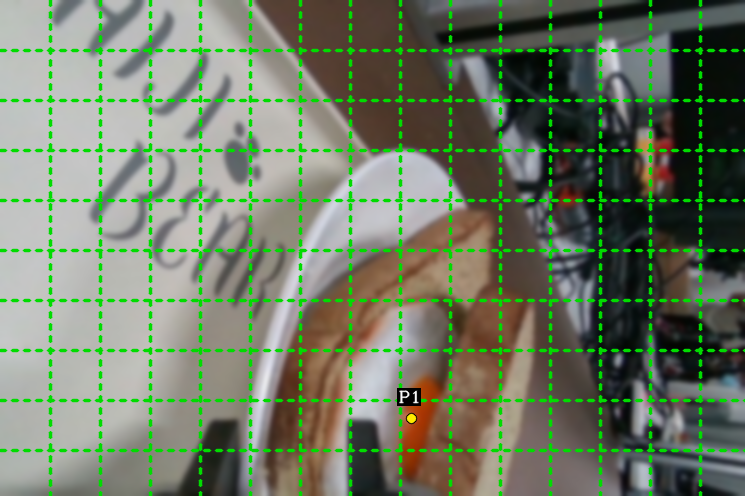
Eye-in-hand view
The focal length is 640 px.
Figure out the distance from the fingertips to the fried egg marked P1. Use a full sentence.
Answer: From the fingertips, the distance to the fried egg marked P1 comes to 6.7 centimeters.
